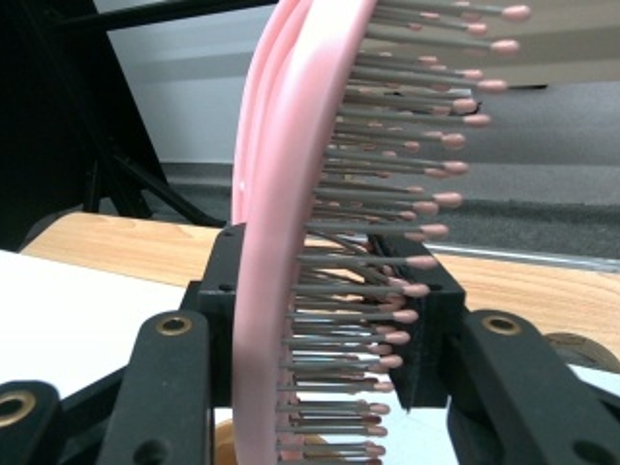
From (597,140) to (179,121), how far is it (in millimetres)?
1443

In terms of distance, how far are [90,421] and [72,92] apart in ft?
4.63

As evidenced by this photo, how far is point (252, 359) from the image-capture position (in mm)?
66

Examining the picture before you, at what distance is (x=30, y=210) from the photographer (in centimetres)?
128.5

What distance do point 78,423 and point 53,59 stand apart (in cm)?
138.9

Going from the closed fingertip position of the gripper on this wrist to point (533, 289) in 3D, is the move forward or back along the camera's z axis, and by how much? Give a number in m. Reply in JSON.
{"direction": "forward", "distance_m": 0.205}

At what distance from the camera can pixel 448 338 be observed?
0.262 ft

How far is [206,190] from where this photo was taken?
172.8cm

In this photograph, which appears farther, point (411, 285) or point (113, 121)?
point (113, 121)

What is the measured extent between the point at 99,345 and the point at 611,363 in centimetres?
34.8

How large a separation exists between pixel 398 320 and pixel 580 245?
1.26 meters

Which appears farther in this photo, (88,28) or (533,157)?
(533,157)

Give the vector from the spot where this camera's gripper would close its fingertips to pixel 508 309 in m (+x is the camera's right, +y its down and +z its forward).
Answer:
(0.139, 0.048, 0.195)

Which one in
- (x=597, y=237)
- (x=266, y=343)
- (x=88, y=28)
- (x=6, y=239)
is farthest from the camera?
(x=6, y=239)

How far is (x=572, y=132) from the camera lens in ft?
4.99

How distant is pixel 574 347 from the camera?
27.8 cm

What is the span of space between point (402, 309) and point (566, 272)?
0.30 metres

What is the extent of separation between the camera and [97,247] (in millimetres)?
450

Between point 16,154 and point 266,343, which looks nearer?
point 266,343

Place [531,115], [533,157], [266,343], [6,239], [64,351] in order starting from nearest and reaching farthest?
[266,343] < [64,351] < [6,239] < [533,157] < [531,115]

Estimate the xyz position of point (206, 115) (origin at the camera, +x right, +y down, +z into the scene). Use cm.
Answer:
(-37.3, -41.9, 148.0)

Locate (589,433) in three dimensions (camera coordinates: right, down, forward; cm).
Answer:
(3.2, 2.3, 5.1)

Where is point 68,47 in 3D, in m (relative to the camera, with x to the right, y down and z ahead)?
(-0.709, -0.545, 1.176)

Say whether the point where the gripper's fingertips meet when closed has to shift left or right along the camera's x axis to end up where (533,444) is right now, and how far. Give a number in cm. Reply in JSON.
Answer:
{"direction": "right", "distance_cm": 2.6}

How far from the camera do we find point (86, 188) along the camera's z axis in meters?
1.41

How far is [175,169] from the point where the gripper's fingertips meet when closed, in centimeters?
175.2

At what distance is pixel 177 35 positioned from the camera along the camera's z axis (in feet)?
4.32
